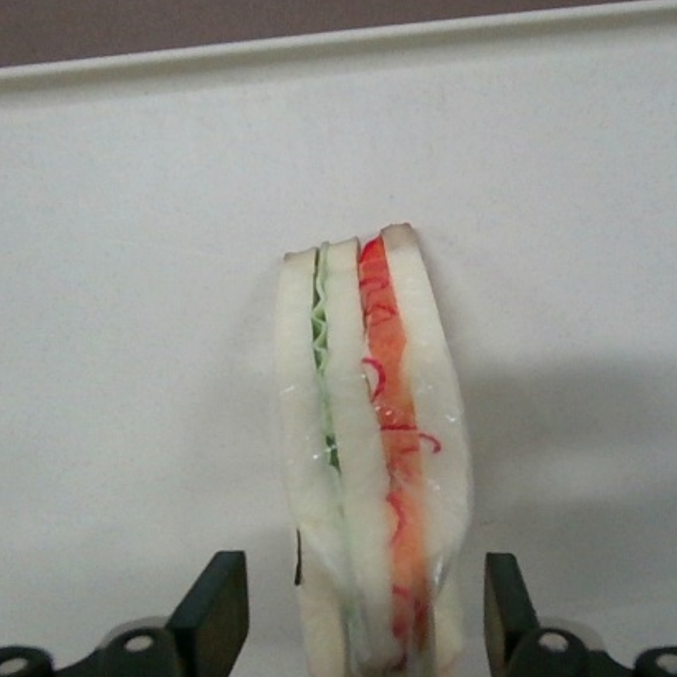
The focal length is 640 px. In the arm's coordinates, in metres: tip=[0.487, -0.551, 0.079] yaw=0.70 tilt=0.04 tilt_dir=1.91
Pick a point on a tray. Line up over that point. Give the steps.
Tray: pixel (639, 188)
Spot straight below the gripper: (368, 578)
Error right in the image ≈ 0.093 m
Error up in the image ≈ 0.107 m
Image right, in the arm's axes = (cos(yaw), sin(yaw)) = (cos(0.70), sin(0.70)) = (0.765, 0.644)
Image up, in the arm's axes = (-sin(yaw), cos(yaw)) = (-0.644, 0.765)
Move = error right × image right + error up × image up = 0.093 × (0.765, 0.644) + 0.107 × (-0.644, 0.765) = (0.002, 0.142) m
Goal = tip + move = (0.487, -0.551) + (0.002, 0.142) = (0.489, -0.409) m
Distance to move = √(0.002² + 0.142²) = 0.142 m
Already lined up (within 0.02 m)? 0.142 ≥ 0.02, so no
